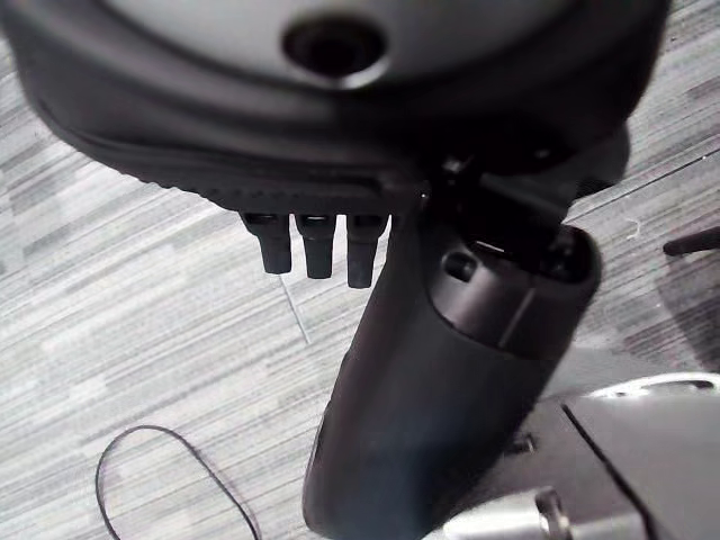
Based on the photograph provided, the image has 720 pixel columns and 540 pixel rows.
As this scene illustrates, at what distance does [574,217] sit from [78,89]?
68.6 centimetres

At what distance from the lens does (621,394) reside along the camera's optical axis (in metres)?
0.103

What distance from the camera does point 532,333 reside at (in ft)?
0.204

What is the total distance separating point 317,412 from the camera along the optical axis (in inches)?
24.50

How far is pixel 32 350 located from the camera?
71.9 centimetres

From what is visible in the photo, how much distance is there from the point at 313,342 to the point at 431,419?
58.5 centimetres

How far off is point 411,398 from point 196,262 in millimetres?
715

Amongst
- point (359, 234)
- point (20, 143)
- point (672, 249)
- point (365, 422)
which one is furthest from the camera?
point (20, 143)

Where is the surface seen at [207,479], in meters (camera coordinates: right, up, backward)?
(-0.283, -0.367, -0.632)

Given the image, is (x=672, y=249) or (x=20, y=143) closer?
(x=672, y=249)

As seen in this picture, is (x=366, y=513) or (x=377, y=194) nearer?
(x=377, y=194)

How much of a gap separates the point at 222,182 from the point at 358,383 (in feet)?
0.188

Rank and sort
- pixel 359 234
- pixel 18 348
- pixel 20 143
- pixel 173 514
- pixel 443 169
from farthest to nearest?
pixel 20 143 → pixel 18 348 → pixel 173 514 → pixel 359 234 → pixel 443 169

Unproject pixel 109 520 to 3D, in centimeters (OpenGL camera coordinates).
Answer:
(-48.2, -45.7, -64.7)

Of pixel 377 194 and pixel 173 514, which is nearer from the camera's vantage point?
pixel 377 194

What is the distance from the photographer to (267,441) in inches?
24.69

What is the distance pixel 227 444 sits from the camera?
636 millimetres

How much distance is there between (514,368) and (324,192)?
0.052 meters

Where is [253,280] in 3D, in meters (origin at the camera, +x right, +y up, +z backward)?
(-0.211, 0.004, -0.673)

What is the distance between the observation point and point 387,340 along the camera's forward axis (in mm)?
77

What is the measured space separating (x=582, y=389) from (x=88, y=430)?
0.876 meters

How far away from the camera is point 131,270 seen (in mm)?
711

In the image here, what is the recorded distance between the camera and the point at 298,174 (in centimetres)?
6.4
